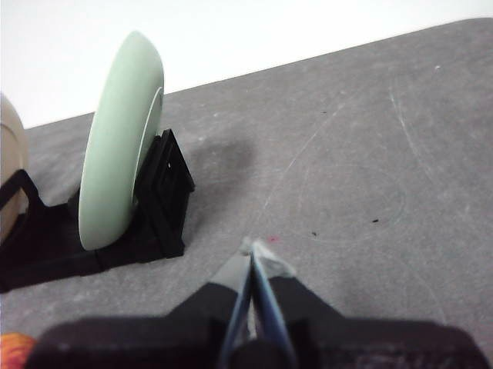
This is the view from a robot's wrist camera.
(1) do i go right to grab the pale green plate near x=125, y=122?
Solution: No
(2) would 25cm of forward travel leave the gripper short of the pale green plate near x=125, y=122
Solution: No
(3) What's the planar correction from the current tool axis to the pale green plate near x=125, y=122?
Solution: Left by 8.6cm and up by 2.5cm
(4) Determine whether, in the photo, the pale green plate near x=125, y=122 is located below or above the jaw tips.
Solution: Above
